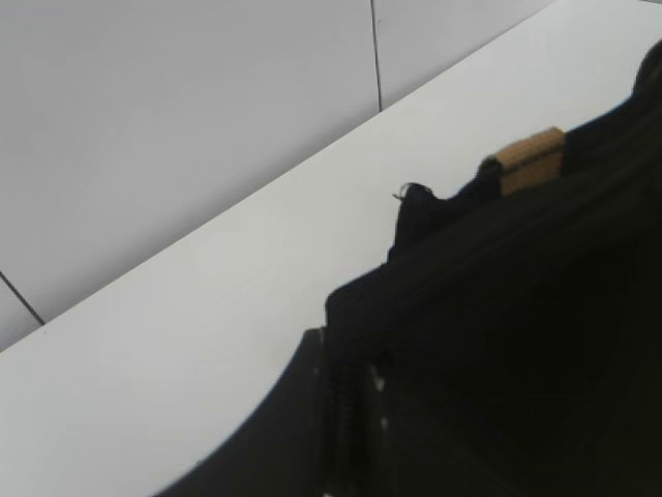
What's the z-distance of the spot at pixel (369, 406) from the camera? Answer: 3.3 inches
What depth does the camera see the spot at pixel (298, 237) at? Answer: 17.1 inches
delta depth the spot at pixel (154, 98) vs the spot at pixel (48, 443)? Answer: 3.1 inches
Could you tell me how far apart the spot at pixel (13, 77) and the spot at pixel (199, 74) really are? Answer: 5.2 inches
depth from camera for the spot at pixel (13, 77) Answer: 13.1 inches
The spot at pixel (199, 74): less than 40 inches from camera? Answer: yep
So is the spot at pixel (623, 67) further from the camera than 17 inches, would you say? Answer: yep
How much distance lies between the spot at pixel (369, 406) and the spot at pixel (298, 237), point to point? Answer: 13.8 inches
